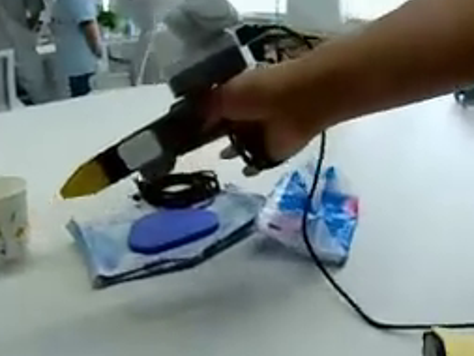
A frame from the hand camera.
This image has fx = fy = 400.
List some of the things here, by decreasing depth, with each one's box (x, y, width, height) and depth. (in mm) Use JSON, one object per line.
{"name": "white chair", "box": [92, 71, 41, 19], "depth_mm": 3354}
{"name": "coiled black cable", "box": [137, 171, 84, 39], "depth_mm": 520}
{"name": "blue oval case", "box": [129, 208, 90, 47], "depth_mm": 435}
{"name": "blue white plastic packet", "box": [67, 187, 197, 102], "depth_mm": 425}
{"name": "blue white plastic packet", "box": [257, 157, 103, 109], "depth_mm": 395}

